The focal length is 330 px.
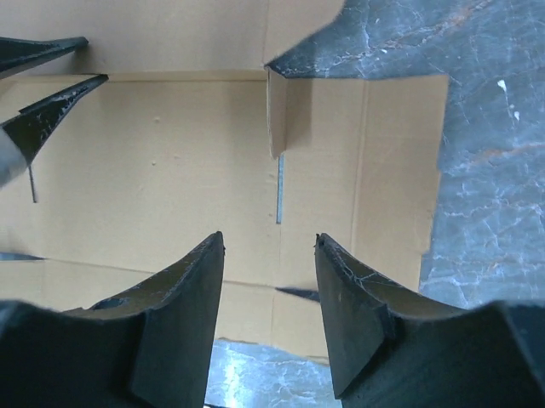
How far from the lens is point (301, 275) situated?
0.972 feet

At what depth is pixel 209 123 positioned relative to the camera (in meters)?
0.281

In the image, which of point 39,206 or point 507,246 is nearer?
point 507,246

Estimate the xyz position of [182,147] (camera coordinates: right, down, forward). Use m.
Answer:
(-0.079, -0.051, 0.291)

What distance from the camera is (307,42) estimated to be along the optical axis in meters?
0.252

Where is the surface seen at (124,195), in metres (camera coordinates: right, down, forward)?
(-0.140, -0.009, 0.313)

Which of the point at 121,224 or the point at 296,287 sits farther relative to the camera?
the point at 121,224

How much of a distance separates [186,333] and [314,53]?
0.231 meters

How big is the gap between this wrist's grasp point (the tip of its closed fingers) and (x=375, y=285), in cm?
6.7

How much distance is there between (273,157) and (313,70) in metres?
0.074

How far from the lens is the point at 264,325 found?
0.315m

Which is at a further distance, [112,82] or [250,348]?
[250,348]

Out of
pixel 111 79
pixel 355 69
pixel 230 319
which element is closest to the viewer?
pixel 355 69

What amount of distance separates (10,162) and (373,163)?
0.231 metres

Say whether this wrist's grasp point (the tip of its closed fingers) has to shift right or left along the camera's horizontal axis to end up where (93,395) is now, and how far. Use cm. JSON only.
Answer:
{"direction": "left", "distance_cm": 2.4}

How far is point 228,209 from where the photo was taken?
29.5 centimetres

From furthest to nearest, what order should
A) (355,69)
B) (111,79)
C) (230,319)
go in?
(230,319) > (111,79) > (355,69)

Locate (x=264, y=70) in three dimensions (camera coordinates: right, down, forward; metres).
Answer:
(-0.006, -0.099, 0.243)

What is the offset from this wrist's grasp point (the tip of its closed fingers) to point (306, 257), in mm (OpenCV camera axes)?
(31, 29, 142)

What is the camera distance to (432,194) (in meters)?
0.259

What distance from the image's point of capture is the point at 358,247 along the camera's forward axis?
0.280 m

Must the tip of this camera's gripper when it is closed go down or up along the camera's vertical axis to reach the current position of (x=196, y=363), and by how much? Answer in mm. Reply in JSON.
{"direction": "down", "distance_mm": 29}

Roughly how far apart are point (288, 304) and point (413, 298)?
238mm

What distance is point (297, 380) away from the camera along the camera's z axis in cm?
32.3

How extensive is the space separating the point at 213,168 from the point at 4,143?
0.154m

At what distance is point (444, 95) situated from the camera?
0.242 metres

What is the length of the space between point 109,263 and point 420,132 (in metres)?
0.311
